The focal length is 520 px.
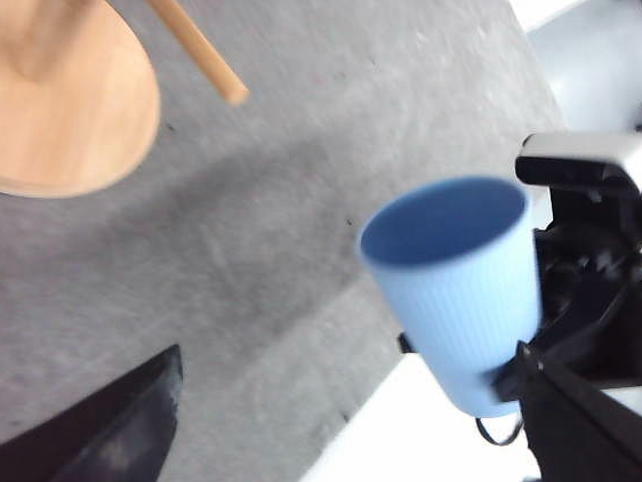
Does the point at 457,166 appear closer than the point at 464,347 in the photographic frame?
No

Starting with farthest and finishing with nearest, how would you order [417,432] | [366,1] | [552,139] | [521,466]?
[366,1] → [521,466] → [417,432] → [552,139]

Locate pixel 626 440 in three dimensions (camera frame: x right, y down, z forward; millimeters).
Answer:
(49, 32, 82)

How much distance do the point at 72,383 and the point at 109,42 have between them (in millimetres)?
213

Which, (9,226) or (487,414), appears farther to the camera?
(9,226)

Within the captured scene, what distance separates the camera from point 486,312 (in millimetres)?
204

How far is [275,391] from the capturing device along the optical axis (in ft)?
1.222

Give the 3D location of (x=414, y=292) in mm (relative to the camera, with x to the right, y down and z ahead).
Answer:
(37, 21, 205)

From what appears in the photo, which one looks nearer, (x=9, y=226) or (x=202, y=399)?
(x=9, y=226)

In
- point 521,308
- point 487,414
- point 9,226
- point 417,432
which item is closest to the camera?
point 521,308

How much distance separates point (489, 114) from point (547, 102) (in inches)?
6.92

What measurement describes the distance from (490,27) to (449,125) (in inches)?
8.63

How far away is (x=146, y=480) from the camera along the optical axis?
0.108m

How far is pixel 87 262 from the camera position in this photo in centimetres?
31.9

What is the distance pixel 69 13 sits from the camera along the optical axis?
0.259 m

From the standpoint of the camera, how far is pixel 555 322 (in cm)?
23.2

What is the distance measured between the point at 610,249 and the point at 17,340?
310 mm

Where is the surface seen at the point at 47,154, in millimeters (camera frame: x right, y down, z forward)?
(-157, -50, 308)

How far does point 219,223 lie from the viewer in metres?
0.379

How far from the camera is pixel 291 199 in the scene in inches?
16.71

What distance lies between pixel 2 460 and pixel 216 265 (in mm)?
290

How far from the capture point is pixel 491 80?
26.66 inches

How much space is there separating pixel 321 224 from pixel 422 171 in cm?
15.8
